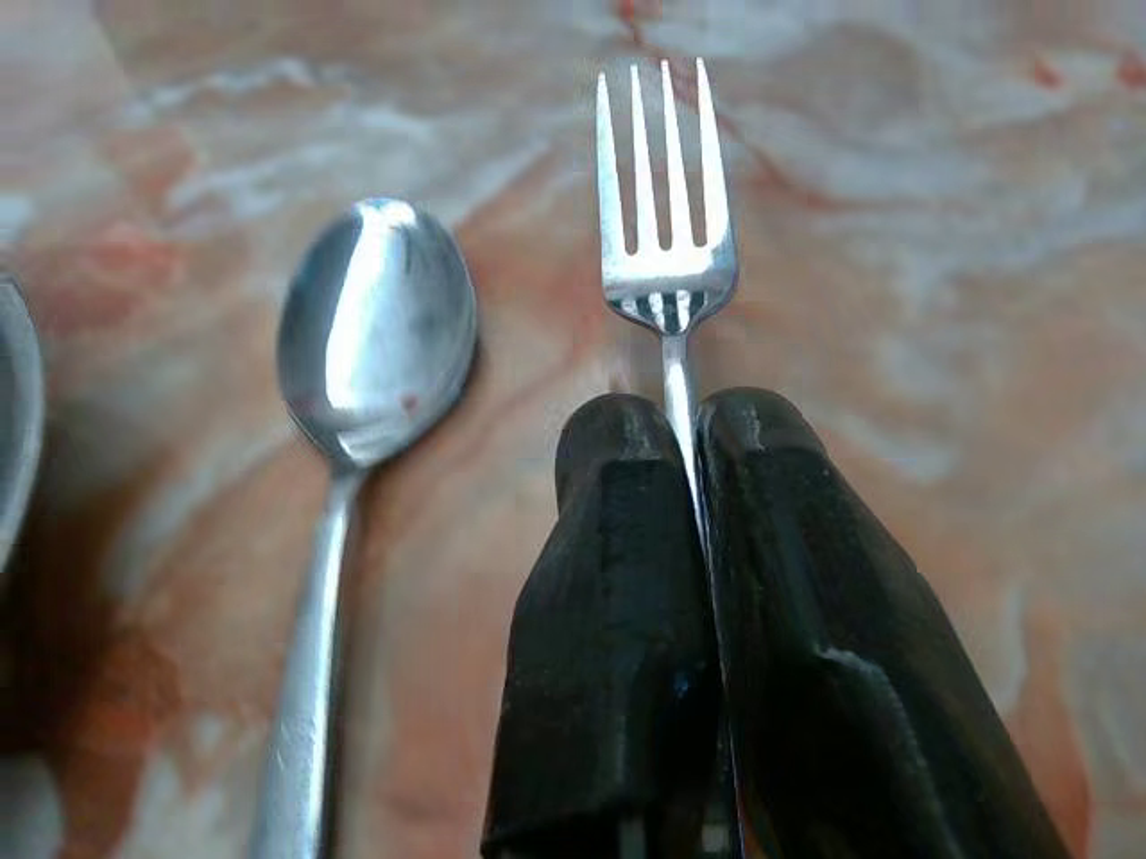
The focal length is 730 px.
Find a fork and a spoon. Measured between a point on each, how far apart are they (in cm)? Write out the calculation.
Fork: pixel (663, 287), depth ≈ 13.0 cm
Spoon: pixel (380, 312), depth ≈ 13.2 cm
Difference in the image plane ≈ 5.1 cm
Depth difference = 13.2 - 13.0 = 0.2 cm
Distance = √(difference in the image plane² + depth difference²) = √(5.1² + 0.2²) = 5.1 cm
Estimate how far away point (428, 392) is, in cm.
13.1
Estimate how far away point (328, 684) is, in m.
0.106
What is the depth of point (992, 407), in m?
0.134
